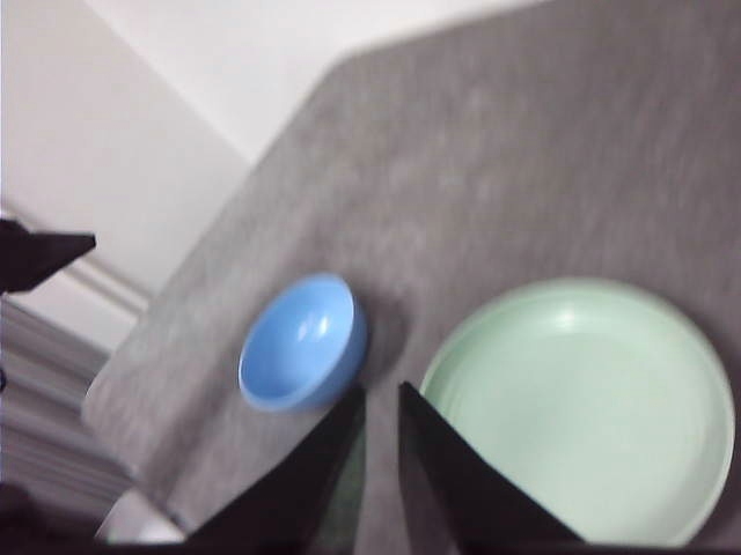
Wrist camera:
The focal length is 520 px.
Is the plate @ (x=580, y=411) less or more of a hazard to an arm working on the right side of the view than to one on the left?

more

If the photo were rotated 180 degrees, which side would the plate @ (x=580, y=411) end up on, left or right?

left

